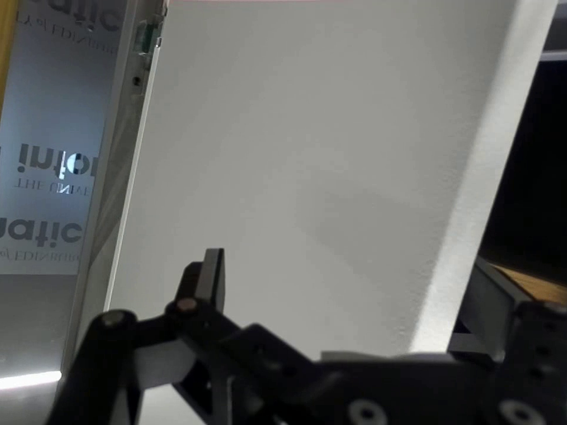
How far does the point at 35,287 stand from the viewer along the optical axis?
155.2 centimetres

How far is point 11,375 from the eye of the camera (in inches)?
61.74

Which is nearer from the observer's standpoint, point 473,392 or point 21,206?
point 473,392

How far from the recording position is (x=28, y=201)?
1459mm

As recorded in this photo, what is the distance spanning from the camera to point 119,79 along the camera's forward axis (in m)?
1.52

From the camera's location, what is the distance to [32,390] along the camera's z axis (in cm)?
164.9

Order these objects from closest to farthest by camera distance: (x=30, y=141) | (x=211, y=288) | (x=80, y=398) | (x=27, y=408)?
(x=80, y=398) < (x=211, y=288) < (x=30, y=141) < (x=27, y=408)

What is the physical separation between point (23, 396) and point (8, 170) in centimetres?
96.5

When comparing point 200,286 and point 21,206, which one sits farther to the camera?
point 21,206

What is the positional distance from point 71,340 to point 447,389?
6.363 ft

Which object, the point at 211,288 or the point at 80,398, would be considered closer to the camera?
the point at 80,398

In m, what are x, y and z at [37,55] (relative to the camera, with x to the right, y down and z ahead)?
(-0.855, -0.546, 1.344)

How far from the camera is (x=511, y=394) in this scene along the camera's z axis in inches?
3.03

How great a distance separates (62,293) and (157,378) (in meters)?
1.79

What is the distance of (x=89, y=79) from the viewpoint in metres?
1.49

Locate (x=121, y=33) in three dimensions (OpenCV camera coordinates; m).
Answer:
(-0.626, -0.694, 1.523)

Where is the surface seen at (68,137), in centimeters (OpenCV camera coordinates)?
(-82.8, -28.8, 149.5)

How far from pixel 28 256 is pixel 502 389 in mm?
1772

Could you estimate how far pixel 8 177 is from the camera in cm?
138.7

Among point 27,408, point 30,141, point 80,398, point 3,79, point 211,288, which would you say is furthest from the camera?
point 27,408

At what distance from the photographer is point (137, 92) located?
4.688ft

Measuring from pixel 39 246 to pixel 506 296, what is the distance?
1747 millimetres

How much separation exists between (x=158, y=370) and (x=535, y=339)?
3.63 inches
